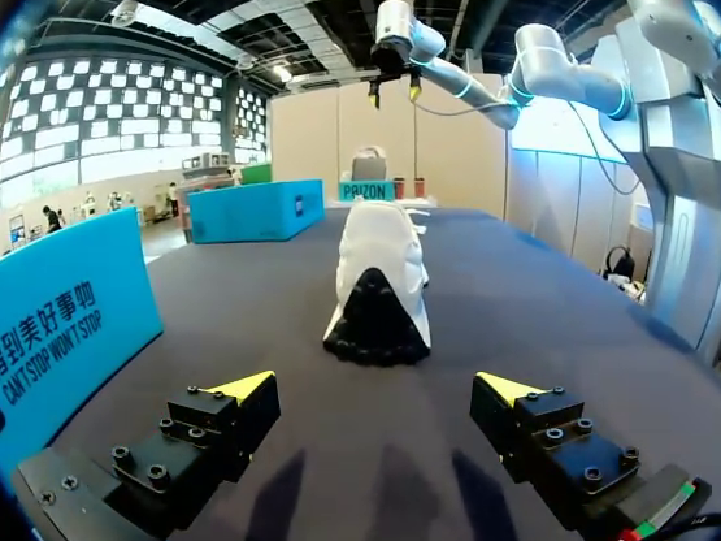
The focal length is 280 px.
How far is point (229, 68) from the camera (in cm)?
553.3
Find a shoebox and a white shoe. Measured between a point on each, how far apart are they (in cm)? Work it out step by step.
Shoebox: pixel (270, 211), depth ≈ 60.1 cm
White shoe: pixel (377, 325), depth ≈ 20.0 cm
Offset across the image ≈ 31.0 cm
Depth offset = 60.1 − 20.0 = 40.1 cm
Straight-line distance = √(offset across the image² + depth offset²) = √(31.0² + 40.1²) = 50.7 cm
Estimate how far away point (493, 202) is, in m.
2.198
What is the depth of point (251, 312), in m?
0.293
